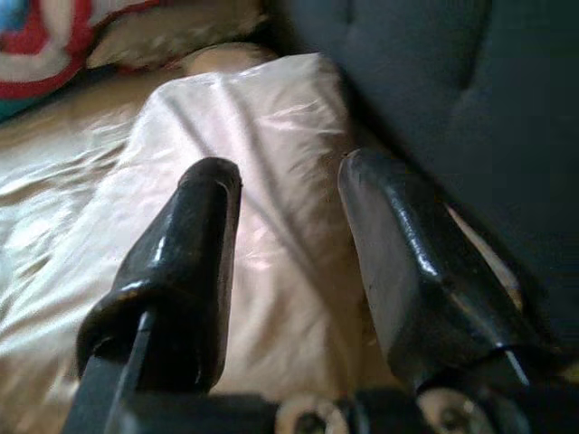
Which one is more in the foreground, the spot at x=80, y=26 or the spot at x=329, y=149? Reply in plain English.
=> Closer: the spot at x=329, y=149
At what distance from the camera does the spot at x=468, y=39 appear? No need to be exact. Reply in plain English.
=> The spot at x=468, y=39 sits about 37 centimeters away.
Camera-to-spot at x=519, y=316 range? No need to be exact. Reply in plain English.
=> The depth is 7 centimeters.
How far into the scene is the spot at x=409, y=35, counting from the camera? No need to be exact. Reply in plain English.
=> The depth is 44 centimeters.
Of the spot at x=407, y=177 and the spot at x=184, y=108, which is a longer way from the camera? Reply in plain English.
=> The spot at x=184, y=108 is further.
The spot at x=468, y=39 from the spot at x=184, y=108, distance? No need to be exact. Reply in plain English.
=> It's about 41 centimeters.
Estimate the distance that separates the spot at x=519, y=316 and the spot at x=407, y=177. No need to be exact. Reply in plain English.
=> I get 3 centimeters.
